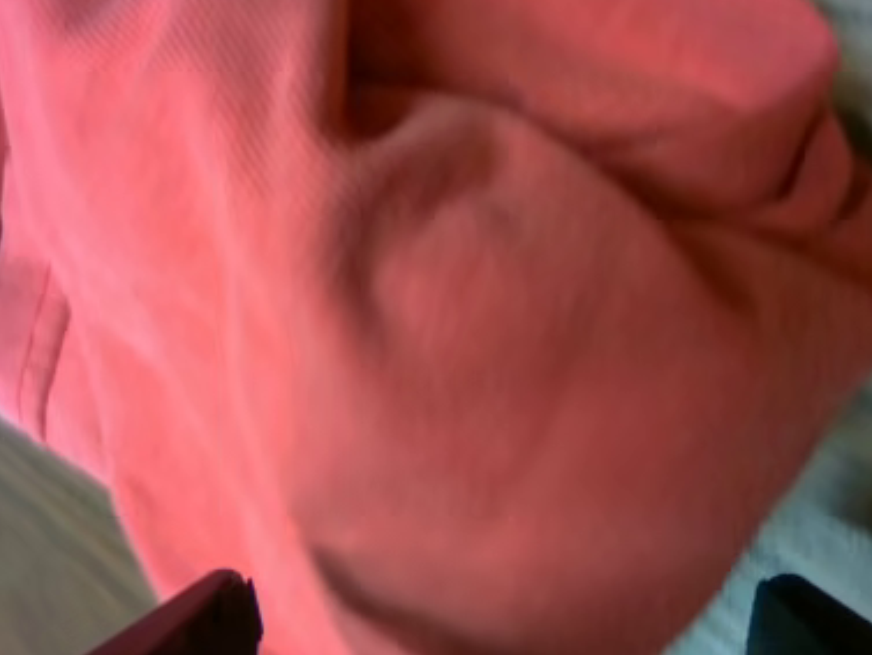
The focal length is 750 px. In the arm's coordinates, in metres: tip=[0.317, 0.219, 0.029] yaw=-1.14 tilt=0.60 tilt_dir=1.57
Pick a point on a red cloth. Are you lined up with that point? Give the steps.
Red cloth: at (378, 211)
Spot straight below the gripper: (511, 603)
Gap right in the picture ~ -0.016 m
Gap up in the picture ~ 0.049 m
Picture right, in the arm's axes = (cos(yaw), sin(yaw)) = (cos(-1.14), sin(-1.14)) = (0.418, -0.909)
Picture up, in the arm's axes = (-sin(yaw), cos(yaw)) = (0.909, 0.418)
Move = gap right * picture right + gap up * picture up = -0.016 * (0.418, -0.909) + 0.049 * (0.909, 0.418) = (0.038, 0.035) m
Goal = tip + move = (0.317, 0.219) + (0.038, 0.035) = (0.355, 0.254) m
Distance to move = sqrt(0.038**2 + 0.035**2) = 0.052 m
Lined up (within 0.02 m)? 0.052 >= 0.02, so no
